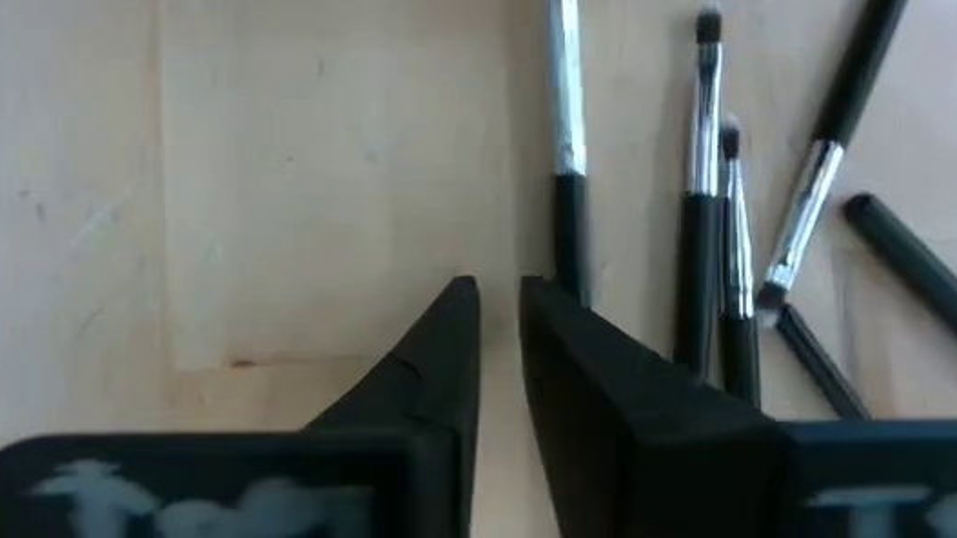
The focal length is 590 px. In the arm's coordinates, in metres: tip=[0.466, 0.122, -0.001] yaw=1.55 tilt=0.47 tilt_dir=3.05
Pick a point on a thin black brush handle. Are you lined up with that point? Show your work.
Thin black brush handle: pixel (917, 266)
Spot straight below the gripper: (506, 305)
Offset right in the image ≈ 0.082 m
Offset up in the image ≈ 0.008 m
Image right, in the arm's axes = (cos(yaw), sin(yaw)) = (cos(1.55), sin(1.55)) = (0.021, 1.000)
Image up, in the arm's axes = (-sin(yaw), cos(yaw)) = (-1.000, 0.021)
Move = offset right * image right + offset up * image up = 0.082 * (0.021, 1.000) + 0.008 * (-1.000, 0.021) = (-0.006, 0.082) m
New position = tip + move = (0.466, 0.122) + (-0.006, 0.082) = (0.460, 0.204) m
Length of the move = sqrt((-0.006)^2 + 0.082^2) = 0.082 m
Lined up (within 0.02 m)? 0.082 >= 0.02, so no
